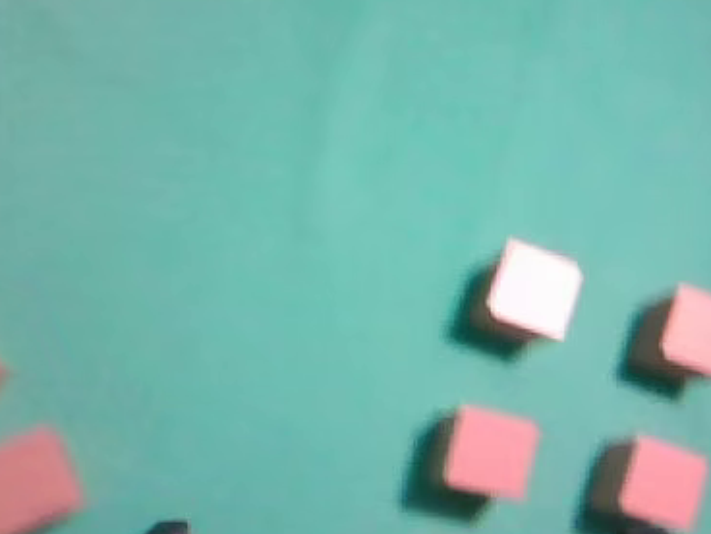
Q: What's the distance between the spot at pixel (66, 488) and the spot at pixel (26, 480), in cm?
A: 1.3 cm
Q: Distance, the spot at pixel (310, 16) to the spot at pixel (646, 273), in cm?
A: 17.0 cm
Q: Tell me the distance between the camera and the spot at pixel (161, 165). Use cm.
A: 35.7 cm
